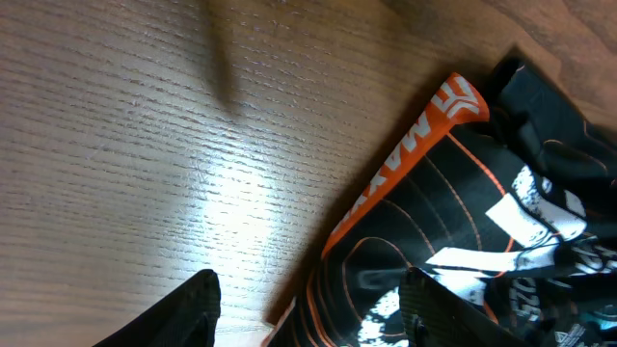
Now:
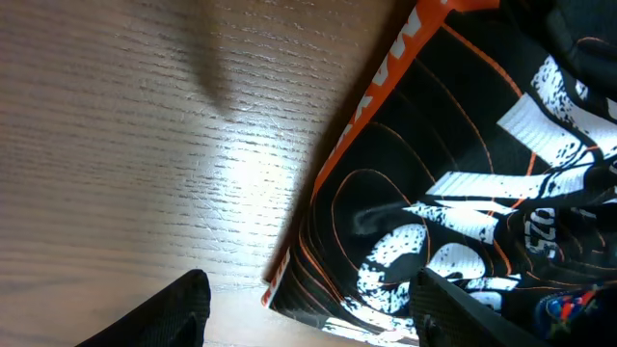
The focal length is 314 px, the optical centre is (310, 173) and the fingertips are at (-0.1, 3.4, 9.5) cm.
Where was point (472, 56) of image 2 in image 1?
[470, 161]
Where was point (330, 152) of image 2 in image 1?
[343, 216]
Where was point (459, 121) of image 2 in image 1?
[457, 209]
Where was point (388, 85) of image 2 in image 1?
[400, 171]
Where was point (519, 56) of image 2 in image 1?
[503, 164]
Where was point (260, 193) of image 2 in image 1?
[271, 245]
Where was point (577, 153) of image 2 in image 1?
[544, 238]
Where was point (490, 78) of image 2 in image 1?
[482, 180]
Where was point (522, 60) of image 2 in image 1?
[505, 167]
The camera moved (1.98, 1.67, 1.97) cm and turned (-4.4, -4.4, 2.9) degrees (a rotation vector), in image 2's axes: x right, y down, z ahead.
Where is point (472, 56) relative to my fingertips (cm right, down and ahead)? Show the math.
Same point in image 1: (470, 161)
Lens distortion: small
Corrected for the turn = (470, 161) rotated by (4.4, 4.4, -2.9) degrees = (501, 127)
Shift in y = 127 - 56 = 71 px
Pixels from centre = 127 - 173 = -46 px
Depth = (focal length · move down - pixels from centre · move ahead) / shift = (314 · 1.67 - (-46) · 1.97) / 71 = (524.38 - (-90.62)) / 71 = 615 / 71 = 8.7 cm
Right of the camera = (x - centre x) · depth / focal length = (472 - 310) · 8.7 / 314 = 4.5 cm
Down from the camera = (y - centre y) · depth / focal length = (56 - 173) · 8.7 / 314 = -3.2 cm
From the fingertips = (right, down, depth) - fingertips = (4.5, -3.2, 8.7) - (-0.1, 3.4, 9.5) = (4.6, -6.6, -0.8) cm
Would the fingertips close on that exact spot? no
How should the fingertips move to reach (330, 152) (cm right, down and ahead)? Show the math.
Same point in image 1: (343, 216)
Lens distortion: small
Corrected for the turn = (343, 216) rotated by (4.4, 4.4, -2.9) degrees = (369, 190)
Shift in x = 369 - 330 = 39 px
Pixels from centre = 369 - 310 = 59 px
Depth = (focal length · move right - pixels from centre · move ahead) / shift = (314 · 1.98 - 59 · 1.97) / 39 = (621.72 - 116.23) / 39 = 505.49 / 39 = 13.0 cm
Right of the camera = (x - centre x) · depth / focal length = (330 - 310) · 13.0 / 314 = 0.8 cm
Down from the camera = (y - centre y) · depth / focal length = (152 - 173) · 13.0 / 314 = -0.9 cm
From the fingertips = (right, down, depth) - fingertips = (0.8, -0.9, 13.0) - (-0.1, 3.4, 9.5) = (0.9, -4.3, 3.5) cm
Would the fingertips close on that exact spot? no
